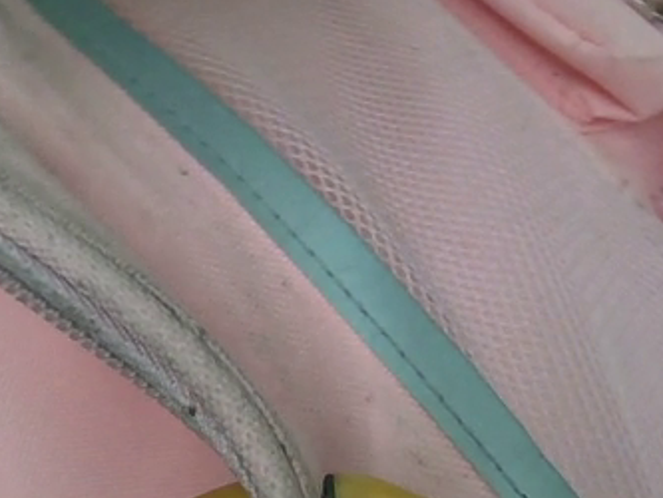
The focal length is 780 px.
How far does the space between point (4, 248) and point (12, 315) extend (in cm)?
6.9

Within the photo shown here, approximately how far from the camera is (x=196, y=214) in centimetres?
10.1

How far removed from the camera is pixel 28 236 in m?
0.078

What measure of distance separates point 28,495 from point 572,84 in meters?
0.144

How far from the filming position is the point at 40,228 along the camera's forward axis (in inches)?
3.07

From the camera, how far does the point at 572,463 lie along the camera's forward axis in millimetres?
125

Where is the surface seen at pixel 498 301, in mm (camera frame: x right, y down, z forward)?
(27, 9, 128)

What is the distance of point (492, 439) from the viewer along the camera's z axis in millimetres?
102

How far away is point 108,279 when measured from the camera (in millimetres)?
77

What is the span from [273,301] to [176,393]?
2.7cm

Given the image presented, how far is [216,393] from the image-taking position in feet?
0.252

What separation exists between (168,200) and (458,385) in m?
0.045

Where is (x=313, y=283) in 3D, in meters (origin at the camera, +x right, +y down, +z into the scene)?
(-0.002, 0.005, 0.102)

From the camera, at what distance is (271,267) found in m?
0.102

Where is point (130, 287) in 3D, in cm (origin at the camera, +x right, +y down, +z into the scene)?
(-2.0, 0.4, 7.8)

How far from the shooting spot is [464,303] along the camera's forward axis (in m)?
0.126
